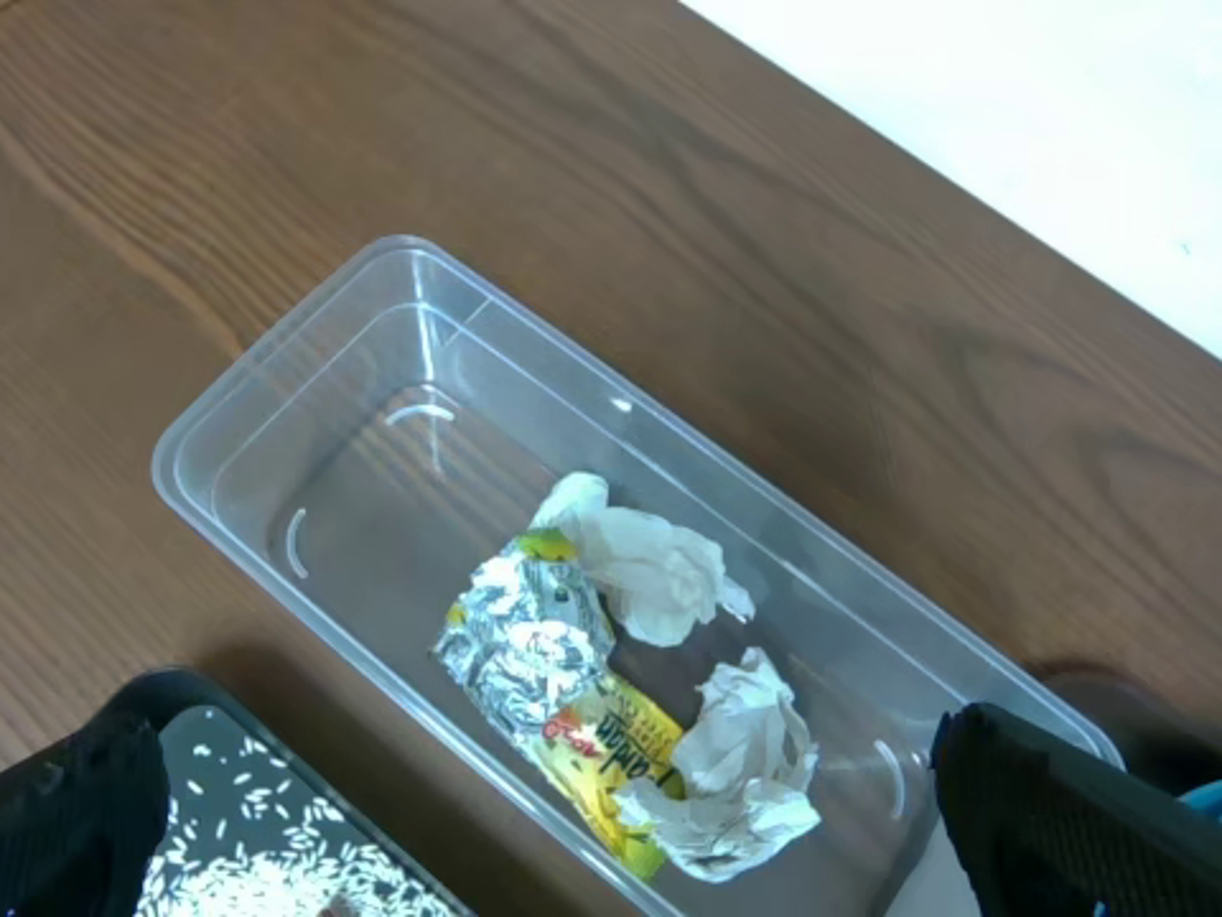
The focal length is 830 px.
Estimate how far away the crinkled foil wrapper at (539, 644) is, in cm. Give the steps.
Real size ≈ 6.2 cm
Edge pixels: (476, 569), (579, 692)
Size in the image = √((579 - 476)² + (692 - 569)²) = 160 px
Depth = focal length × real size / size in the image = 830 × 6.2 / 160 = 32.2 cm
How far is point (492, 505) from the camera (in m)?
0.378
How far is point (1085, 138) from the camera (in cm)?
41.8
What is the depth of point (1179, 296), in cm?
44.2
